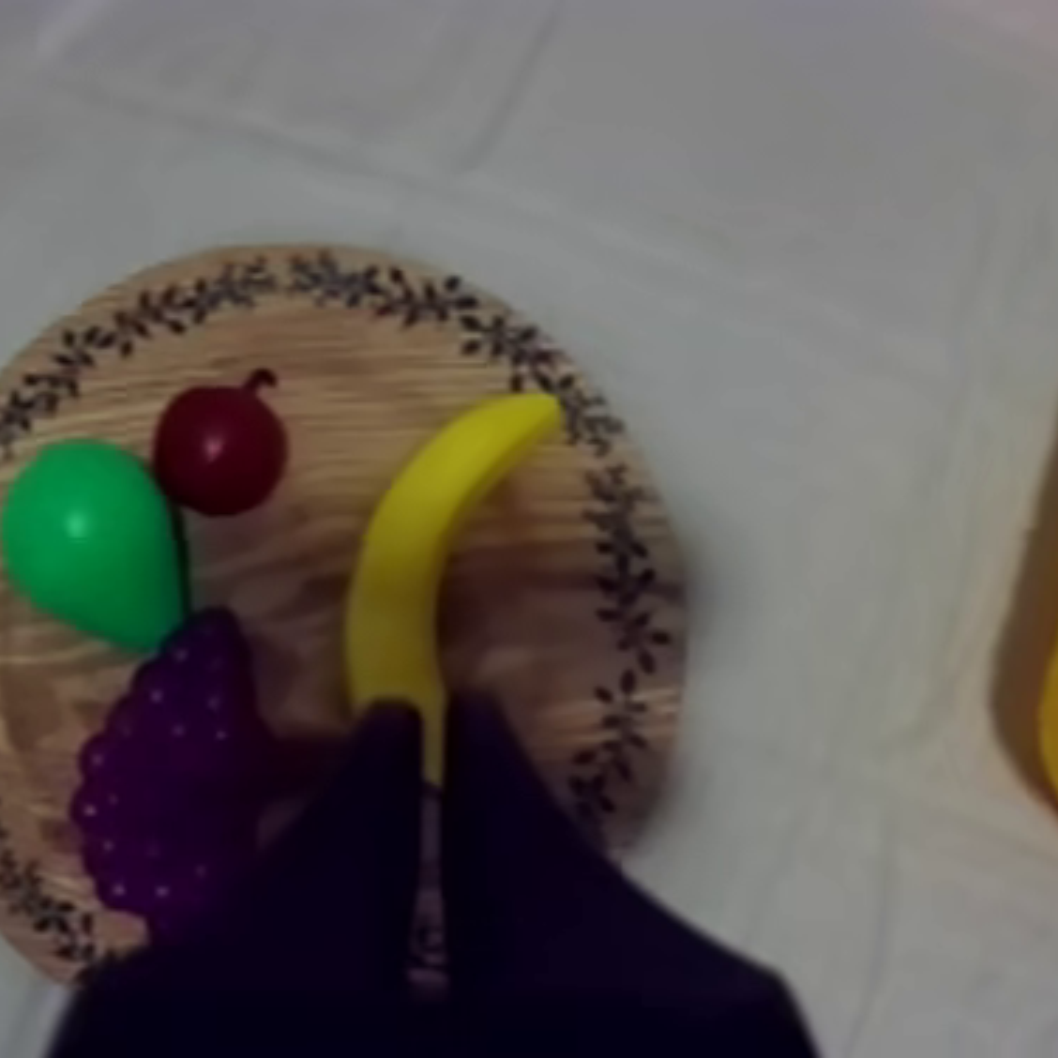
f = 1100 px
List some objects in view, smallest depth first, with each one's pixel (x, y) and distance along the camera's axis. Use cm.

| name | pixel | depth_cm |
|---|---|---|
| purple grape bunch | [170, 797] | 33.9 |
| yellow banana | [392, 654] | 36.2 |
| red cherry | [220, 451] | 36.8 |

